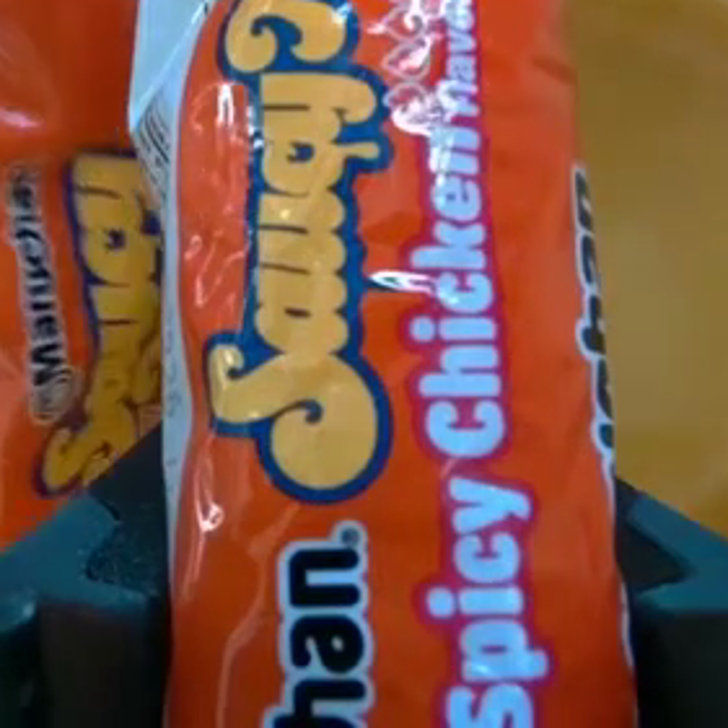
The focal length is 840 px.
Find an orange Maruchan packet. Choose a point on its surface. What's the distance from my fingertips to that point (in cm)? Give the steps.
Where the fingertips would meet: pixel (328, 416), depth ≈ 11.0 cm
Orange Maruchan packet: pixel (389, 395), depth ≈ 6.1 cm
Ahead = object depth − fingertip depth = 6.1 − 11.0 = -4.9 cm
Right of the fingertips ≈ 0.0 cm
Down from the fingertips ≈ -1.0 cm
Straight-line distance = √(ahead² + right² + down²) = √((-4.9)² + 0.0² + (-1.0)²) = 5.0 cm
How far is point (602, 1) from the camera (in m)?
0.19
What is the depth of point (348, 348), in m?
0.06
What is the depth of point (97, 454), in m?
0.14
